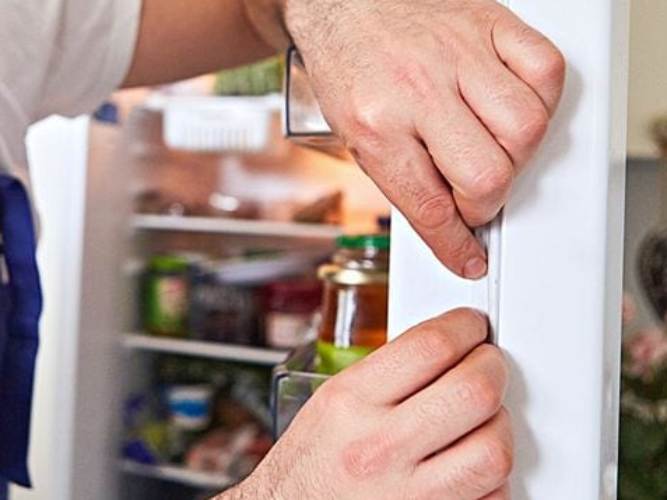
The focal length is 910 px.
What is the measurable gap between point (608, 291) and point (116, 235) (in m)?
1.77

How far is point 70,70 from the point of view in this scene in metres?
0.84

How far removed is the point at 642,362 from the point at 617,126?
71cm

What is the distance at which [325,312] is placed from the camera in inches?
23.3

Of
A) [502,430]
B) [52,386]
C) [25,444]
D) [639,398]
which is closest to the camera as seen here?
[502,430]

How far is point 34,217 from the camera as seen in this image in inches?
35.3

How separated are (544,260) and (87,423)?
1.73 metres

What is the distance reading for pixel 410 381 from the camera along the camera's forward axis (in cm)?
39

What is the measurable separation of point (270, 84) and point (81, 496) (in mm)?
968

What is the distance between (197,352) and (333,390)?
163 centimetres

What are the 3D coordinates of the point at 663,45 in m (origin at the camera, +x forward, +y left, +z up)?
(0.69, -0.25, 0.15)

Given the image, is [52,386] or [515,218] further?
[52,386]

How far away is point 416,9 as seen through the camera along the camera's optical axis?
1.41ft

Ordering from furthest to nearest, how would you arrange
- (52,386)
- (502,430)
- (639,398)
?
1. (52,386)
2. (639,398)
3. (502,430)

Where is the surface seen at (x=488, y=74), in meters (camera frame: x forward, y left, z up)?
(0.39, -0.07, 0.08)

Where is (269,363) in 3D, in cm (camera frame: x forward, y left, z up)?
(204, 15, -26)

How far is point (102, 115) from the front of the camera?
1.94m

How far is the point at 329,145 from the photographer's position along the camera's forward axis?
1.94ft

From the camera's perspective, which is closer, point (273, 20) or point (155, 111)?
point (273, 20)

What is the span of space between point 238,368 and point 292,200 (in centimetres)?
42

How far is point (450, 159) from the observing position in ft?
1.28

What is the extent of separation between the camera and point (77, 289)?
188 centimetres

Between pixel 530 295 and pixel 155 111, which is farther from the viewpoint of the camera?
pixel 155 111
